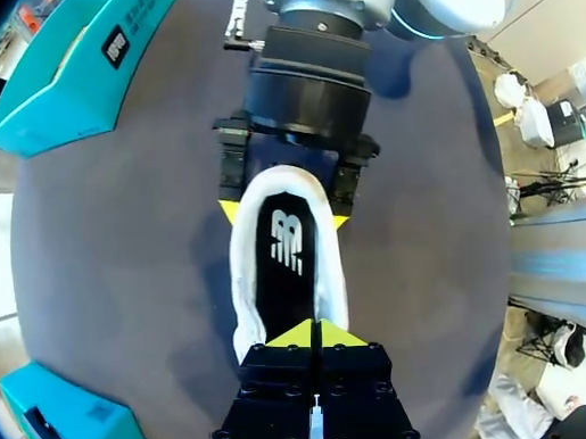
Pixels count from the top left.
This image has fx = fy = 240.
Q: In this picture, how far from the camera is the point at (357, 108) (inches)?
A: approximately 5 in
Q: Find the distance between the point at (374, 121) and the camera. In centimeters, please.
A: approximately 29 cm
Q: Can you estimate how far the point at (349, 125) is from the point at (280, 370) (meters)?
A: approximately 0.12 m
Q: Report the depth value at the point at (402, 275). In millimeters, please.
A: approximately 272 mm
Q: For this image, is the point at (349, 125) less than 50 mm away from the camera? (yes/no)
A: no
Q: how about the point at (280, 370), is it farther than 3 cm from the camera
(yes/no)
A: yes
